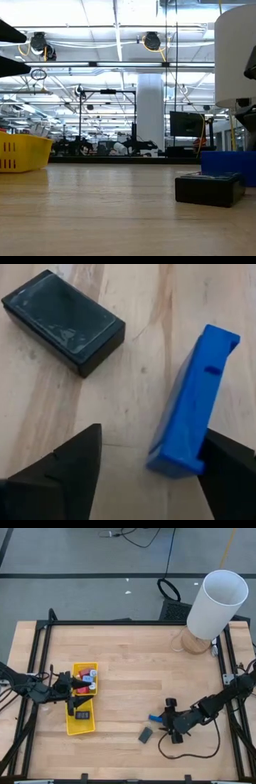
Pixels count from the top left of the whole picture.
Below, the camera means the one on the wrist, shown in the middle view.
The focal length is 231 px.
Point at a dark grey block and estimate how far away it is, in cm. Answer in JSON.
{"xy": [64, 321], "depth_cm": 11.4}
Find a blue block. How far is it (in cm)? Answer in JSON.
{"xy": [193, 403], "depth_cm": 7.9}
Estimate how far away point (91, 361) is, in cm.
11.2
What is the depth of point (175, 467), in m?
0.077
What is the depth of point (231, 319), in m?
0.142
